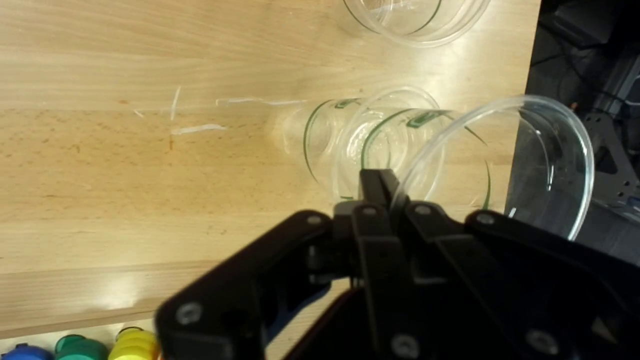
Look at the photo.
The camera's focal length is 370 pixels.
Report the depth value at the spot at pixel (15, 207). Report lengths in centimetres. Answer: The spot at pixel (15, 207) sits 29.1 cm from the camera.
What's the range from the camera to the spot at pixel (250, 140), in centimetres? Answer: The distance between the lens and the spot at pixel (250, 140) is 31.7 cm.
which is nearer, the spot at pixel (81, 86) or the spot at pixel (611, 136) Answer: Looking at the spot at pixel (81, 86) and the spot at pixel (611, 136), what sits nearer the lens is the spot at pixel (81, 86).
